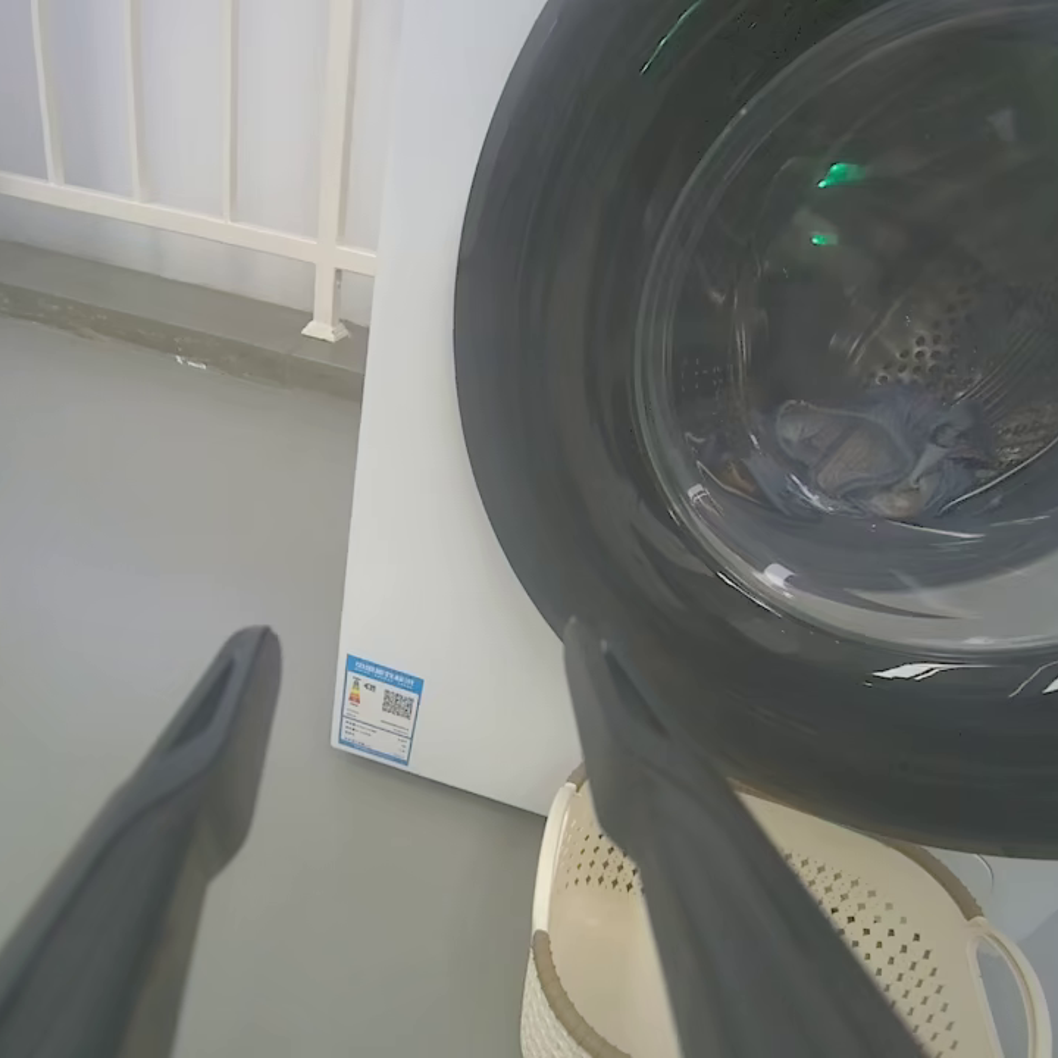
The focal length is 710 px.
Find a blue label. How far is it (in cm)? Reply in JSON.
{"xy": [381, 710], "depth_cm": 60.7}
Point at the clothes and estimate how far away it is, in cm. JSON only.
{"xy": [863, 454], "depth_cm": 50.5}
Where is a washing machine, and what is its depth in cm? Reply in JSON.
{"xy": [443, 484], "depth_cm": 47.8}
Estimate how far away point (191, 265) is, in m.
1.371
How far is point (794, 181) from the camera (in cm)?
37.0
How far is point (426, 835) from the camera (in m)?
0.610
